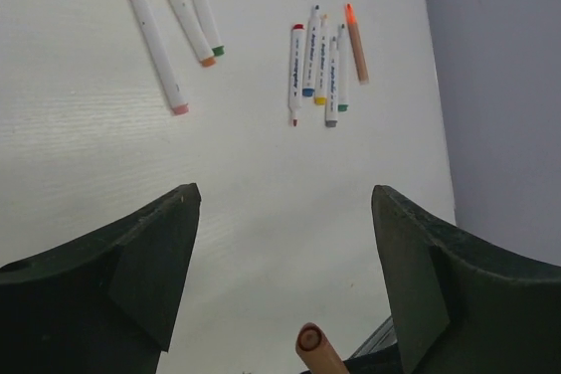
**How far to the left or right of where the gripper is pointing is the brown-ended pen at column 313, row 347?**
Right by 1.1 centimeters.

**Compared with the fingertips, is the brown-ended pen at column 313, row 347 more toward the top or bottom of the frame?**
Bottom.

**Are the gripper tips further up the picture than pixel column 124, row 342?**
Yes.

